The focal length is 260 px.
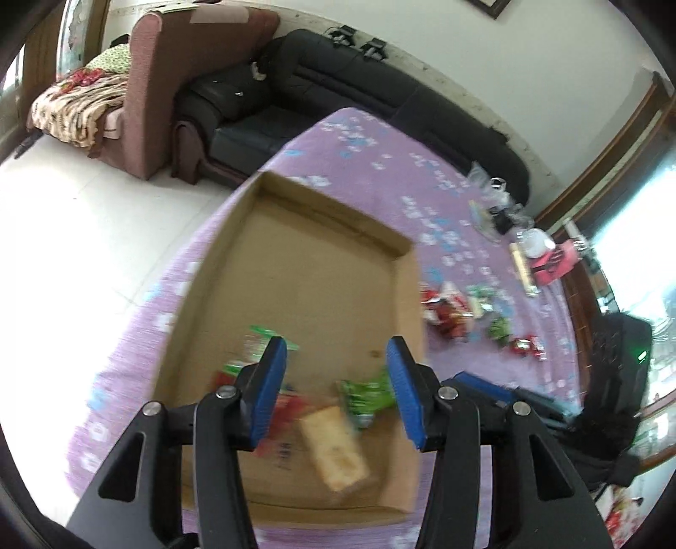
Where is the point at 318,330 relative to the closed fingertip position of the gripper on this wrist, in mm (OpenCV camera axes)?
(-15, 11, 98)

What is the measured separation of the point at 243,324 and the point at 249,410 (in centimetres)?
13.7

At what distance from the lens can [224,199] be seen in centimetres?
118.9

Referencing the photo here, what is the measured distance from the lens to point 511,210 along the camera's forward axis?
21.98 inches

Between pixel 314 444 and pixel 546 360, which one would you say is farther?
pixel 546 360

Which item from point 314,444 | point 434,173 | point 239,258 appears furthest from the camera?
point 434,173

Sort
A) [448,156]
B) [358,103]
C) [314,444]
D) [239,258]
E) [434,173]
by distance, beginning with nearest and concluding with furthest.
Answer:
[314,444], [239,258], [434,173], [358,103], [448,156]

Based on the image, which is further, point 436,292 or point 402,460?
point 436,292

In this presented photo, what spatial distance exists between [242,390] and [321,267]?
0.194 meters

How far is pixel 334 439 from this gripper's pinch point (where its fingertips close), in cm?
9.8

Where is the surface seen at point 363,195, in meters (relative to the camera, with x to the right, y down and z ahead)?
(0.041, -0.123, 0.371)

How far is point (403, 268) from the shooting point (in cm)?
30.8

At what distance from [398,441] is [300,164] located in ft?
1.170

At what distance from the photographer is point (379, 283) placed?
0.293 meters

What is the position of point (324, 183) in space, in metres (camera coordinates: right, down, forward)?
(-0.016, -0.132, 0.343)

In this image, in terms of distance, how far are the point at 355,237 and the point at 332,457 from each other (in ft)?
0.772

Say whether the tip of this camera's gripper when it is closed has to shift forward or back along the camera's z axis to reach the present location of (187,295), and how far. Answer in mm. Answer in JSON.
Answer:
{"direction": "forward", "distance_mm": 28}

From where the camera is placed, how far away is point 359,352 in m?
0.236

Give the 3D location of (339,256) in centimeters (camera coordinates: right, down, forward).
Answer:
(0.4, -2.4, 28.4)

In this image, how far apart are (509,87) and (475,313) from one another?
167.7cm

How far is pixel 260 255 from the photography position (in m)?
0.239

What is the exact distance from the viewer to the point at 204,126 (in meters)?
0.897

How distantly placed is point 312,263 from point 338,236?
57 millimetres

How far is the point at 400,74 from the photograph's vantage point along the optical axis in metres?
1.075

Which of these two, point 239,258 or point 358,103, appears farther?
point 358,103

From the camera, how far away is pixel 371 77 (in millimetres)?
1061

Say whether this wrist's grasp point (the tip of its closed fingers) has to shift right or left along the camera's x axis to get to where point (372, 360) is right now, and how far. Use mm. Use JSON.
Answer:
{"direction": "right", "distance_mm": 35}
